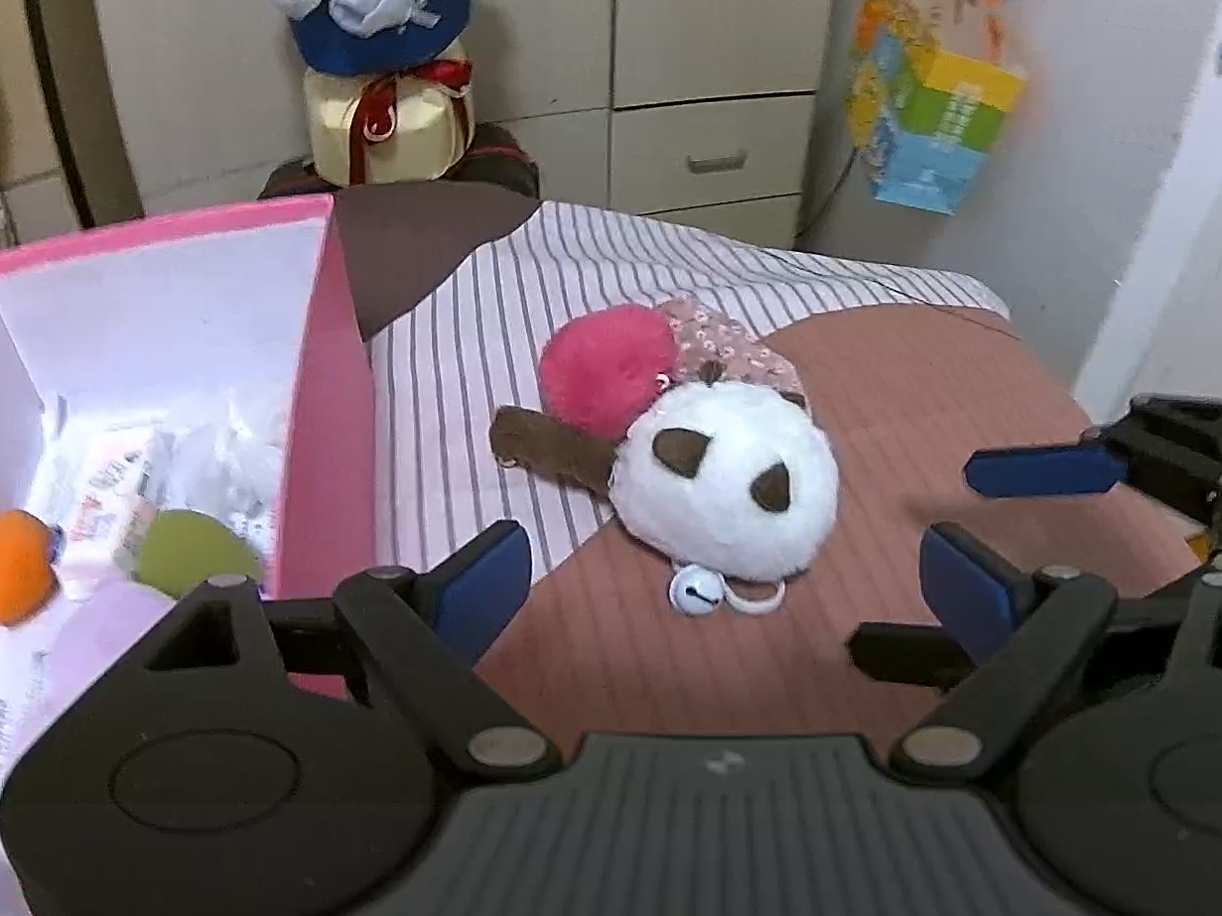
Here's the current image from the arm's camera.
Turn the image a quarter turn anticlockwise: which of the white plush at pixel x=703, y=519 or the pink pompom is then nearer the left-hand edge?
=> the pink pompom
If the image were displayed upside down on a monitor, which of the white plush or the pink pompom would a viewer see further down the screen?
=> the pink pompom
